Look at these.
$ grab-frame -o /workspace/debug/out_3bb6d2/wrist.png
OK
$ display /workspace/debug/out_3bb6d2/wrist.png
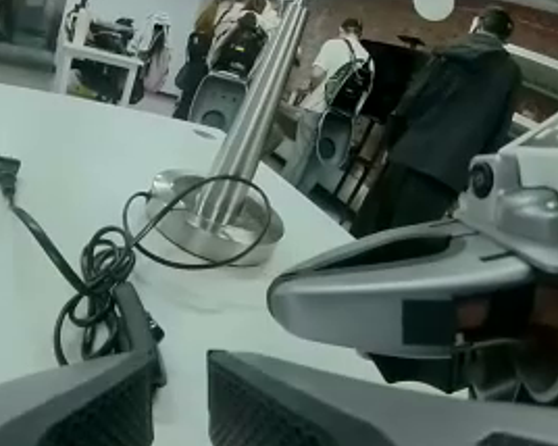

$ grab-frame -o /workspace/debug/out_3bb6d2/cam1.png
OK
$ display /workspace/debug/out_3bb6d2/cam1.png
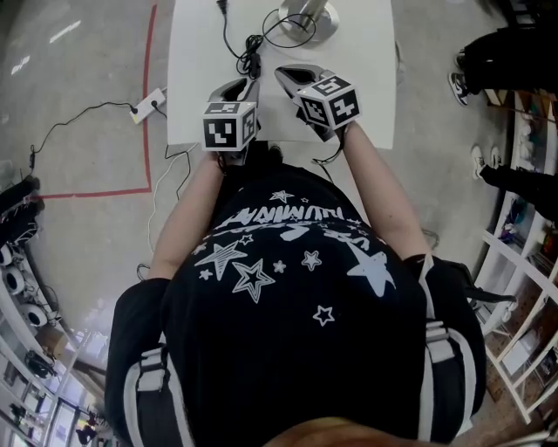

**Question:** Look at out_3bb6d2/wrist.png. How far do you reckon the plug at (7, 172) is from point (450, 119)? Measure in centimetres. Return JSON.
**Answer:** {"answer_cm": 156.5}

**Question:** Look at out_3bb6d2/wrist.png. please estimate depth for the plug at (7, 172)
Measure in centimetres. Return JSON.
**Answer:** {"answer_cm": 20.6}

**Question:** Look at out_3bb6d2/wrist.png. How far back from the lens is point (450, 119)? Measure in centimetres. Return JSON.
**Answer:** {"answer_cm": 134.3}

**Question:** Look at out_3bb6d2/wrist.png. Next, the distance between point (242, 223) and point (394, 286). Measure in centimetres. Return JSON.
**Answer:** {"answer_cm": 21.6}

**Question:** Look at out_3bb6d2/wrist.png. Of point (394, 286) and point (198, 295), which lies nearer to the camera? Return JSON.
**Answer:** {"answer": "point (394, 286)"}

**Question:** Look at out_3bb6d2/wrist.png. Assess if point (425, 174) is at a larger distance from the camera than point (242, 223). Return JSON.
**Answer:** {"answer": true}

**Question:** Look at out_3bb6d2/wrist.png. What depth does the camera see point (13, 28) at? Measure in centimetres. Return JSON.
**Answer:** {"answer_cm": 300.7}

